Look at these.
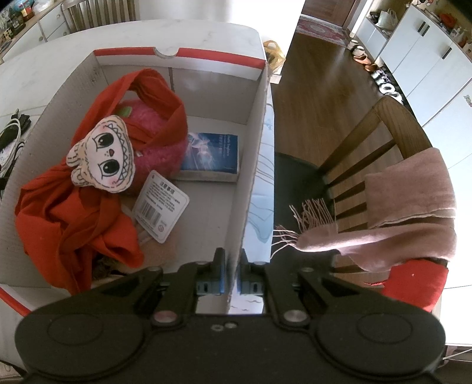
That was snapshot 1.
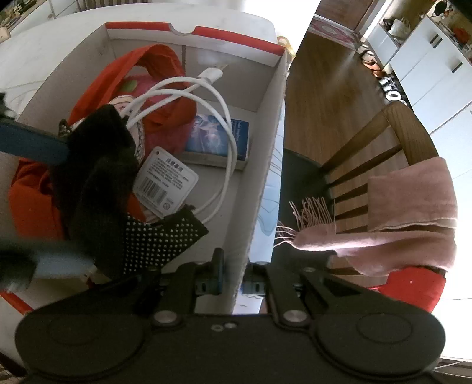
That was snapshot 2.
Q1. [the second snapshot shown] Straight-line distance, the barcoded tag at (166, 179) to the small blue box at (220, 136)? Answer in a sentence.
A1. From the barcoded tag at (166, 179) to the small blue box at (220, 136) it is 8.4cm.

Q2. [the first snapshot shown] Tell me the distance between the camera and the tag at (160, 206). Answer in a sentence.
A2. The camera is separated from the tag at (160, 206) by 16.5cm.

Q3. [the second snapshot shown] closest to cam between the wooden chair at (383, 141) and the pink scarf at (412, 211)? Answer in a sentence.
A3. Between the wooden chair at (383, 141) and the pink scarf at (412, 211), the one more in the foreground is the pink scarf.

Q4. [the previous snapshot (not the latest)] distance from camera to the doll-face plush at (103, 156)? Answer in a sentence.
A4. Measured from the camera, the doll-face plush at (103, 156) is 12.2cm away.

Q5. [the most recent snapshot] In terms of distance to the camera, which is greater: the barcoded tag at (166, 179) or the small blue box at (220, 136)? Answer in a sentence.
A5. Checking the barcoded tag at (166, 179) against the small blue box at (220, 136), the farther from the camera turns out to be the small blue box.

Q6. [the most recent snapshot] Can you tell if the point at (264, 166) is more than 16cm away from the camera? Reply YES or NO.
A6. NO

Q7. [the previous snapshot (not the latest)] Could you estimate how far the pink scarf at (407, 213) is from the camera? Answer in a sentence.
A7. Looking through the camera, the pink scarf at (407, 213) is about 31.2cm away.

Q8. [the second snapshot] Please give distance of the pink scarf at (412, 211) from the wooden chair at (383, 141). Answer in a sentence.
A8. Between the pink scarf at (412, 211) and the wooden chair at (383, 141), the distance is 136.3cm.

